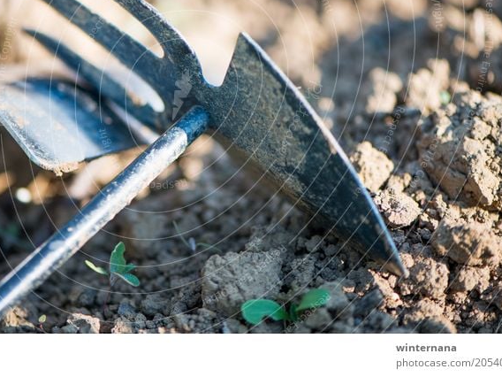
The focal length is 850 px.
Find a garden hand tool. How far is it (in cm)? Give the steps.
Pixel: (184, 117)
Endpoints: (28, 32), (389, 234)
Size in pixels = sqrt((389 - 28)^2 + (234 - 32)^2) = 414 px
Physical size: about 18.4 cm
Distance from the camera = focal length * physical size / size in pixels = 850 * 18.4 / 414 = 37.8 cm
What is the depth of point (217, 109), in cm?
39.6
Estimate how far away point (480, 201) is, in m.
0.401
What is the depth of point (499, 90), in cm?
46.0
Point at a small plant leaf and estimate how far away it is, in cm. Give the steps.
Pixel: (262, 311)
Endpoints: (240, 311), (285, 311)
Size in pixels = 285 - 240 = 45 px
Physical size: about 2.0 cm
Distance from the camera = focal length * physical size / size in pixels = 850 * 2.0 / 45 = 37.8 cm
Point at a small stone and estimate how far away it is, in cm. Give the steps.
Pixel: (239, 280)
Endpoints: (201, 294), (281, 264)
Size in pixels = sqrt((281 - 201)^2 + (294 - 264)^2) = 85 px
Physical size: about 3.9 cm
Distance from the camera = focal length * physical size / size in pixels = 850 * 3.9 / 85 = 39.0 cm
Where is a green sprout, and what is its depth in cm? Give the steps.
Pixel: (283, 311)
Endpoints: (242, 315), (330, 297)
Size in pixels = sqrt((330 - 242)^2 + (315 - 297)^2) = 90 px
Physical size: about 4.0 cm
Distance from the camera = focal length * physical size / size in pixels = 850 * 4.0 / 90 = 37.8 cm
